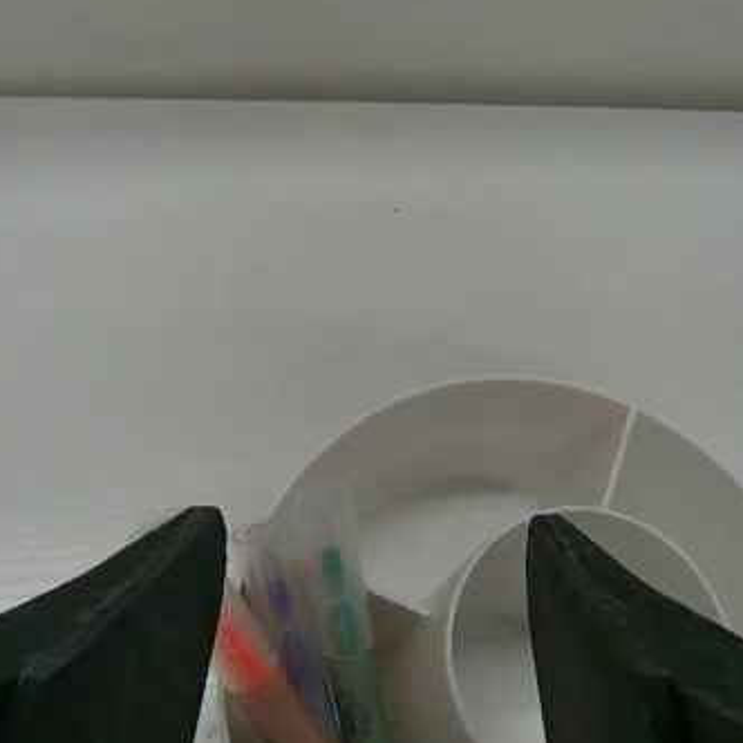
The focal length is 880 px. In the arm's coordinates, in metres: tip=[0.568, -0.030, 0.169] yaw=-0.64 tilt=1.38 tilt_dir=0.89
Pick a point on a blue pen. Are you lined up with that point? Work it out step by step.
Blue pen: pixel (265, 560)
Where the gripper would land if lowered vertically: (327, 617)
Error right in the picture ≈ -0.015 m
Error up in the picture ≈ 0.013 m
Picture right, in the arm's axes = (cos(yaw), sin(yaw)) = (cos(-0.64), sin(-0.64)) = (0.802, -0.597)
Picture up, in the arm's axes = (-sin(yaw), cos(yaw)) = (0.597, 0.802)
Move = error right × picture right + error up × picture up = -0.015 × (0.802, -0.597) + 0.013 × (0.597, 0.802) = (-0.004, 0.019) m
New position = tip + move = (0.568, -0.030) + (-0.004, 0.019) = (0.564, -0.011) m
Length of the move = √((-0.004)² + 0.019²) = 0.019 m
Lined up (within 0.02 m)? 0.019 < 0.02, so yes
